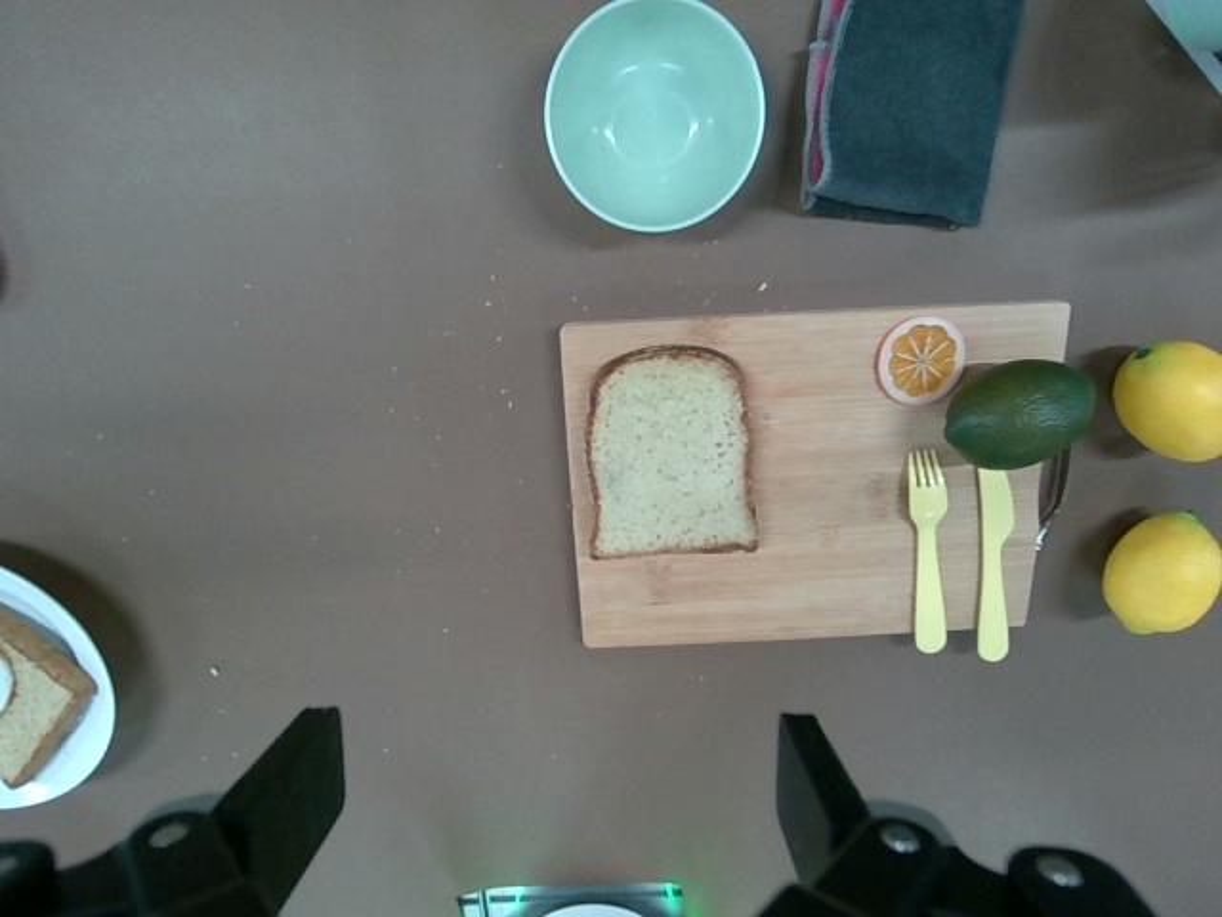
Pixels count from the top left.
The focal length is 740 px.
Width across the orange slice at (923, 354), please.
A: 5.7 cm B: 3.5 cm C: 2.1 cm
Answer: A
Find the distance between the knife at (995, 486) and the fork at (927, 482).
A: 2.6 cm B: 5.0 cm
Answer: B
What's the camera's distance to the orange slice at (923, 354)?
A: 47.5 cm B: 12.7 cm C: 24.6 cm
Answer: A
